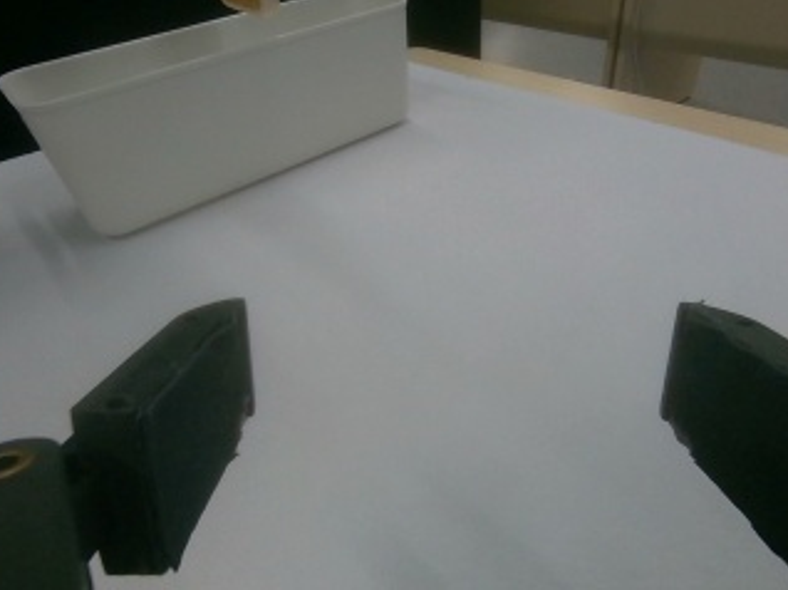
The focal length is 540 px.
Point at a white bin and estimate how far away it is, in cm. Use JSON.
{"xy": [169, 115], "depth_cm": 33.5}
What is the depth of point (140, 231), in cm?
36.1
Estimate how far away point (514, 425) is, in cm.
21.8
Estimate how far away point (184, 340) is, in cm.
7.8
